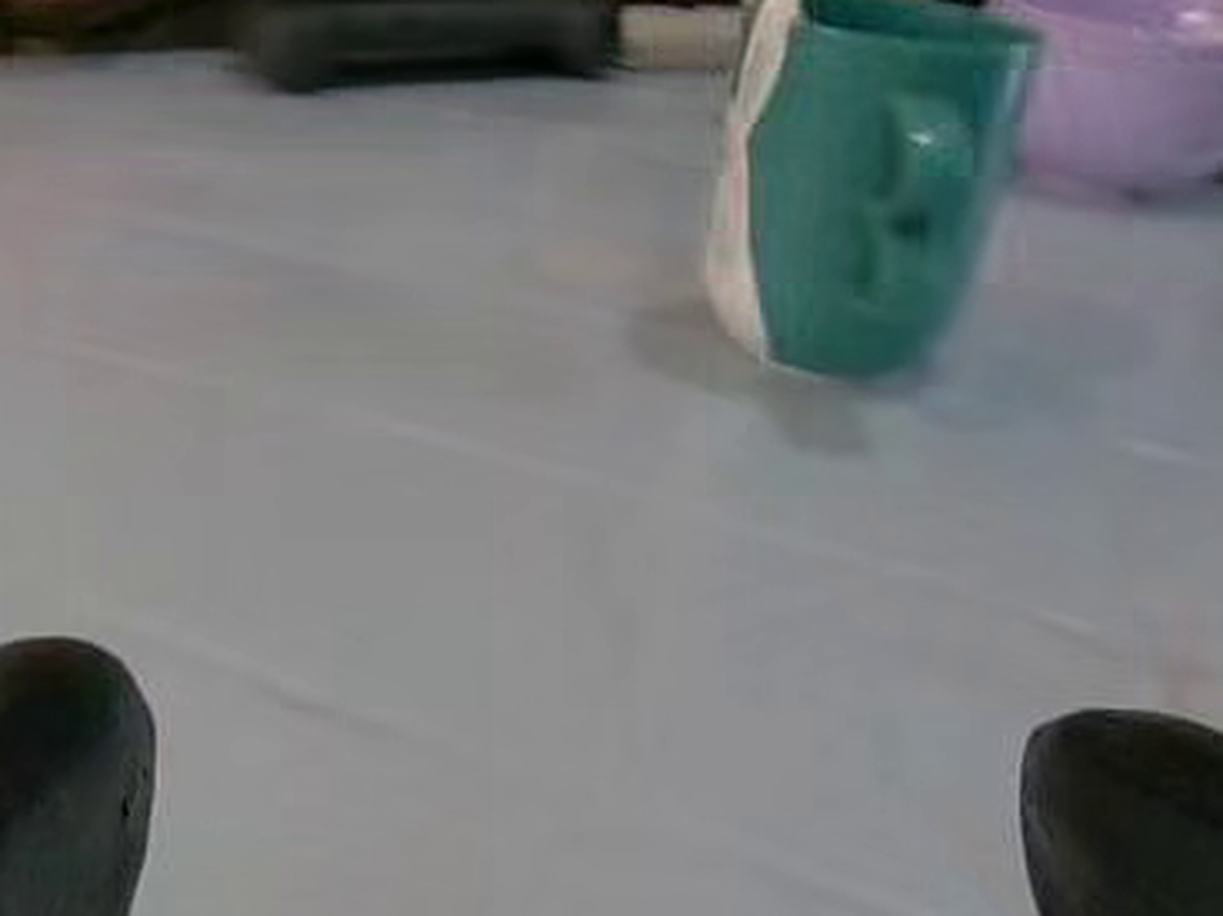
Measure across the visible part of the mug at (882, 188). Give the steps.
Actual span ≈ 7.4 cm
Edge pixels: (723, 160), (992, 208)
Span in the image = √((992 - 723)² + (208 - 160)²) = 273 px
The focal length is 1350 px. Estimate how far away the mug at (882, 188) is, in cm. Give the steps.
Depth = focal length · actual span / span in the image = 1350 · 7.4 / 273 = 36.6 cm
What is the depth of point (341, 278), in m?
0.442
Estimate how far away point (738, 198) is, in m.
0.379
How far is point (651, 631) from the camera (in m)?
0.282
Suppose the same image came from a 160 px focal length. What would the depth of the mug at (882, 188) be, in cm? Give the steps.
Depth = focal length · actual span / span in the image = 160 · 7.4 / 273 = 4.3 cm
